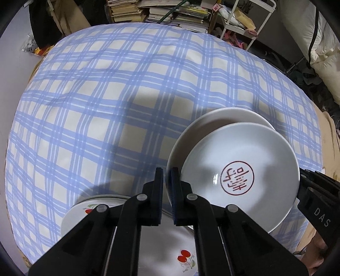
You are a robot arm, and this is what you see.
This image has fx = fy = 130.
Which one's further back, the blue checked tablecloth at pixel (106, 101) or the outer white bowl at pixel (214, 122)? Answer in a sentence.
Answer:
Of the blue checked tablecloth at pixel (106, 101) and the outer white bowl at pixel (214, 122), the more remote from the camera is the blue checked tablecloth.
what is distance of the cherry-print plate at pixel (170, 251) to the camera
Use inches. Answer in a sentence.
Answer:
The distance between the lens and the cherry-print plate at pixel (170, 251) is 4.8 inches.
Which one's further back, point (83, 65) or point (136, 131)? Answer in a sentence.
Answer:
From the camera's viewpoint, the farther of point (83, 65) and point (136, 131) is point (83, 65).
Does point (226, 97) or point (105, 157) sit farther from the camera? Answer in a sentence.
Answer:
Between point (226, 97) and point (105, 157), the one lying at greater depth is point (226, 97).
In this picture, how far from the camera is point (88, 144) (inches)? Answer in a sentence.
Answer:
Point (88, 144) appears at a camera distance of 5.9 inches.
